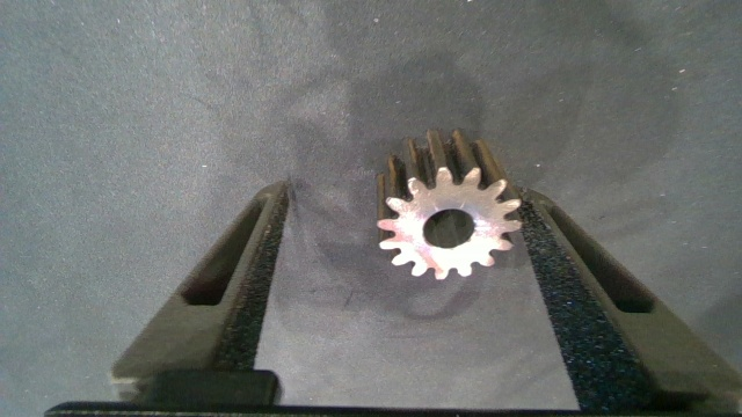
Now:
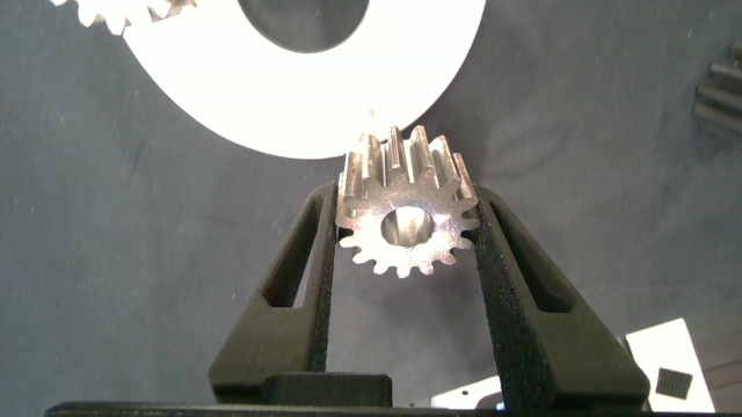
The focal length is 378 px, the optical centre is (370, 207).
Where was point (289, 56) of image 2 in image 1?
out of view
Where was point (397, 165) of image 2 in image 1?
moved
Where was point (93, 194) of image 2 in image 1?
out of view
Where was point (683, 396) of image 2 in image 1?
out of view
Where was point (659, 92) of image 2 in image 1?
out of view
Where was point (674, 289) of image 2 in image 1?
out of view
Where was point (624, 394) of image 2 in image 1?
on the gripper
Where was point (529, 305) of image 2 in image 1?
on the gripper
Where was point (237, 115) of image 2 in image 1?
out of view
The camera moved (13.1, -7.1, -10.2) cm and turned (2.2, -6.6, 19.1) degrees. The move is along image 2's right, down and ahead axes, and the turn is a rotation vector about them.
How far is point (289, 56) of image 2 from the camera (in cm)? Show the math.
Match in image 1: out of view, so can't triangulate
Estimated depth ≈ 15.1 cm
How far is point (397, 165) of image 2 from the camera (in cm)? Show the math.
Match in image 1: it moved, so can't triangulate
Estimated depth ≈ 10.0 cm
